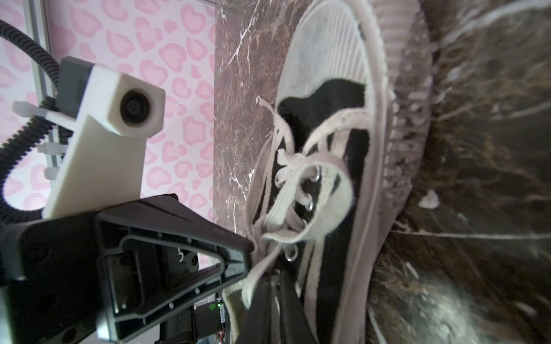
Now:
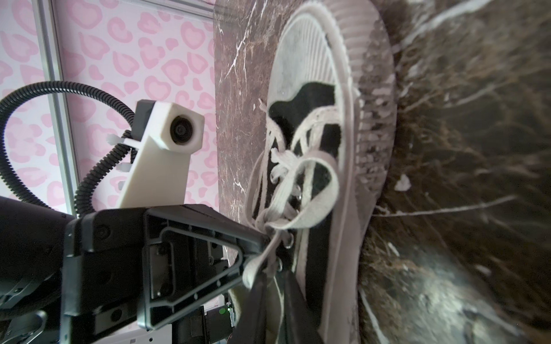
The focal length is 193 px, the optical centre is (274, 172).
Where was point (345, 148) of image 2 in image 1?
[372, 159]
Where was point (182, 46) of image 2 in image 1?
[181, 30]
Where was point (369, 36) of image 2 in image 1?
[409, 30]
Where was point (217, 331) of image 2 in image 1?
[207, 327]
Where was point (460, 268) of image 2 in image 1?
[496, 303]
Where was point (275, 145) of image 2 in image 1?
[282, 146]
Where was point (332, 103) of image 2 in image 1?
[361, 105]
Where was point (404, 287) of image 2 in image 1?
[422, 312]
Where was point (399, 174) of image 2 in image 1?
[426, 189]
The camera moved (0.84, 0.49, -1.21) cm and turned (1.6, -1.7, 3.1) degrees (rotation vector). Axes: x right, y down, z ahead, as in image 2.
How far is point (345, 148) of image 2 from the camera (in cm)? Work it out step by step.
Same point in image 1: (372, 159)
Lens distortion: small
With the camera's turn undone = (372, 159) rotated by (-1.6, 1.7, -3.1) degrees = (378, 159)
Parallax in x = 378 - 345 = 33 px
Pixels from centre = 378 - 274 = 104 px
Depth = (focal length × move right - pixels from centre × move ahead) / parallax = (193 × 0.84 - 104 × (-1.21)) / 33 = (162.12 - (-125.84)) / 33 = 287.96 / 33 = 8.7 cm
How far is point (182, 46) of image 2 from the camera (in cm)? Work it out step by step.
Same point in image 1: (181, 30)
Lens distortion: small, but non-square pixels can throw off triangulation
Estimated depth ≈ 61.0 cm
